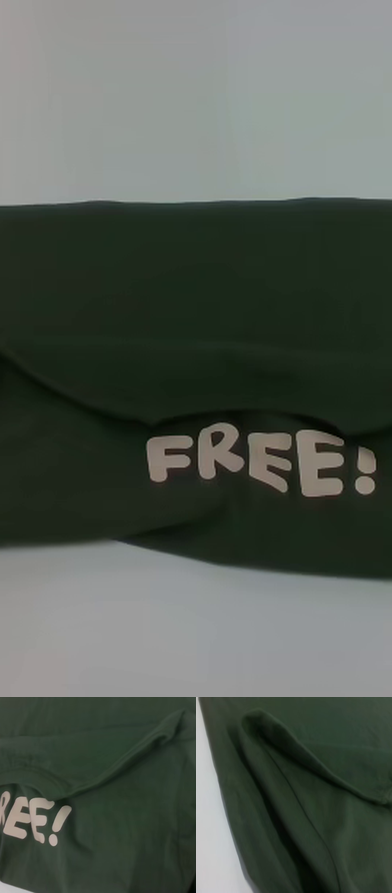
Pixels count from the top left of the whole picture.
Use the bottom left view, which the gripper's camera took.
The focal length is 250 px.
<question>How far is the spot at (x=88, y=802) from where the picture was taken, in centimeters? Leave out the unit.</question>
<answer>28.6</answer>
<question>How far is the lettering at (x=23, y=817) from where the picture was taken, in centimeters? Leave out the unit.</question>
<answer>33.5</answer>
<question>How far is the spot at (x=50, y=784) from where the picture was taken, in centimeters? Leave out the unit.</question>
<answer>32.2</answer>
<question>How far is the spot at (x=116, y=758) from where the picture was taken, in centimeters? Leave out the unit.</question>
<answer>27.9</answer>
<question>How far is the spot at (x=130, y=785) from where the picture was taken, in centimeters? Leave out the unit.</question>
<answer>26.6</answer>
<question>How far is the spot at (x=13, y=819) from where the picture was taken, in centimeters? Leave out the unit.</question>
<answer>34.4</answer>
